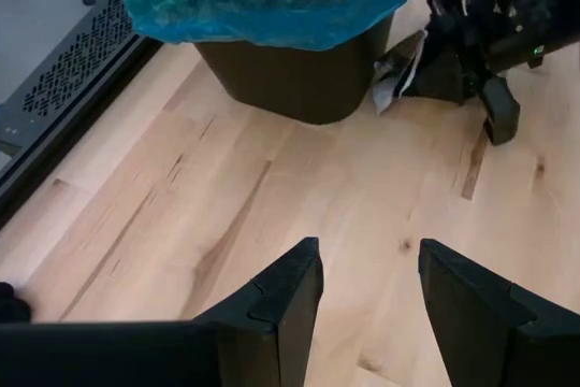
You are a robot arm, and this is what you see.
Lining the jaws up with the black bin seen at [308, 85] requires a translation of 37 mm to the left and 44 mm up.
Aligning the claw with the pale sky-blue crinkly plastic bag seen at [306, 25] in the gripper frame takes 30 mm to the left and 79 mm up.
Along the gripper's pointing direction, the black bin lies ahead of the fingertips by 200 mm.
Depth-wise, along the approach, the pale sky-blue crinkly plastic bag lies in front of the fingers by 116 mm.
